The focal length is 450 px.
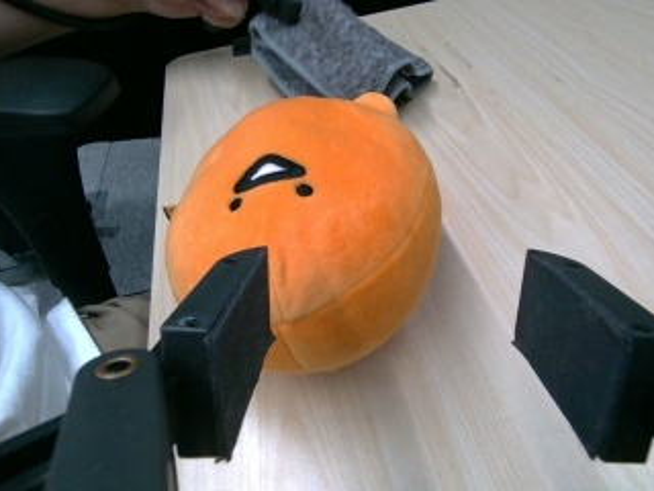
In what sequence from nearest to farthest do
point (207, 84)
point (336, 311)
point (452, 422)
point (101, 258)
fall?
1. point (336, 311)
2. point (452, 422)
3. point (207, 84)
4. point (101, 258)

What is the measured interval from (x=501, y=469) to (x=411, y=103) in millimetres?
295

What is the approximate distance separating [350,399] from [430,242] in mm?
86

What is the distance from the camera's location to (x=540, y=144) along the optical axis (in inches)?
12.53

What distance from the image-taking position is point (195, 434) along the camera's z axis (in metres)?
0.072

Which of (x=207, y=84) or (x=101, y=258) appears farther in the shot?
(x=101, y=258)

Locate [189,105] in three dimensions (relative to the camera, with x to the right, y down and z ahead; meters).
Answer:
(-0.132, -0.134, 0.433)

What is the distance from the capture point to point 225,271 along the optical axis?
0.092m

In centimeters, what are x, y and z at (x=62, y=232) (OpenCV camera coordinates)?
(-27.8, -1.4, 48.2)

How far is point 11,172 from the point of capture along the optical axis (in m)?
0.421

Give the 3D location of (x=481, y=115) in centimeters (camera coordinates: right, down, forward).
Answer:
(12.5, -10.5, 35.3)

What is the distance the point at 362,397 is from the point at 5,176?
0.403 metres

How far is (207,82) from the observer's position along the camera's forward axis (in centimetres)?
45.9

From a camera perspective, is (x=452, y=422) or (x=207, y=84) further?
(x=207, y=84)

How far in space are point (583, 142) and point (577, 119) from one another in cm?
3.0

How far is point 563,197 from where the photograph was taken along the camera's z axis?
0.278 m

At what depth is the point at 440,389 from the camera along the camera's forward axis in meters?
0.206

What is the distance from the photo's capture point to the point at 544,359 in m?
0.090

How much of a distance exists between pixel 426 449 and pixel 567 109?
11.39 inches

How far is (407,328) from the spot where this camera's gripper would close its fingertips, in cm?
12.8

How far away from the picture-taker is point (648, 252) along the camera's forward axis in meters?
0.240

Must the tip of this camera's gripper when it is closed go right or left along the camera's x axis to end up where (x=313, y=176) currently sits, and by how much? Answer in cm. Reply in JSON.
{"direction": "left", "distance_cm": 2.0}

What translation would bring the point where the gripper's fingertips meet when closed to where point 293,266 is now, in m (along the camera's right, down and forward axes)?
(-0.026, 0.001, 0.041)

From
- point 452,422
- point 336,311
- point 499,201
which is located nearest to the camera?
point 336,311

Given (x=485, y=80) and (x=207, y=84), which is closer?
(x=485, y=80)

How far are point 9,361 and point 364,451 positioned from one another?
24.5 centimetres

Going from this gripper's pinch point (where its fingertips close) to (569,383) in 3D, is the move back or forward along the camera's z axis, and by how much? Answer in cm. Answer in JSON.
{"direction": "back", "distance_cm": 3.1}
